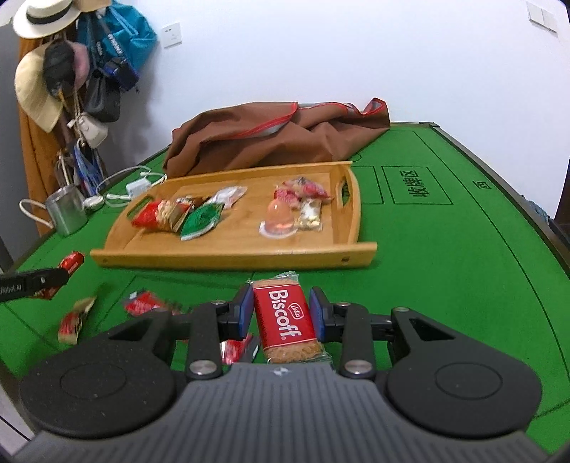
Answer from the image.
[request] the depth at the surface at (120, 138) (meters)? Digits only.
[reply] 1.067
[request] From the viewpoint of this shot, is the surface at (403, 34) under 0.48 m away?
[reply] no
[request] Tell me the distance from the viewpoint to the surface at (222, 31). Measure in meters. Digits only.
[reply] 0.744
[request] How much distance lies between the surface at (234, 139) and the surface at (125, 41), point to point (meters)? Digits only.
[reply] 0.746
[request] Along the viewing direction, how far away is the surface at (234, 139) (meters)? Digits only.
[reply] 0.477
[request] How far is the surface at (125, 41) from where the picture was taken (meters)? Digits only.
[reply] 0.679
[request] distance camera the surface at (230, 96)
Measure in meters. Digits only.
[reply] 0.883
